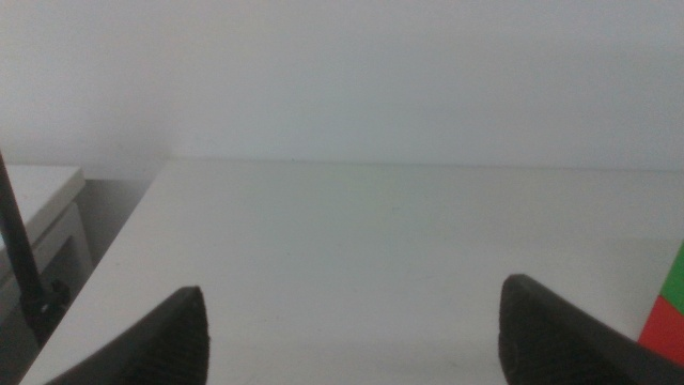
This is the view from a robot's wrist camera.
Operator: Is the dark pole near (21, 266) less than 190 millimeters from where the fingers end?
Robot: no
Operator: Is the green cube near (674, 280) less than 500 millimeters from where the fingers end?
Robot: yes
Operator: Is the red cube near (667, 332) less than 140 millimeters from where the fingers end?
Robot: no
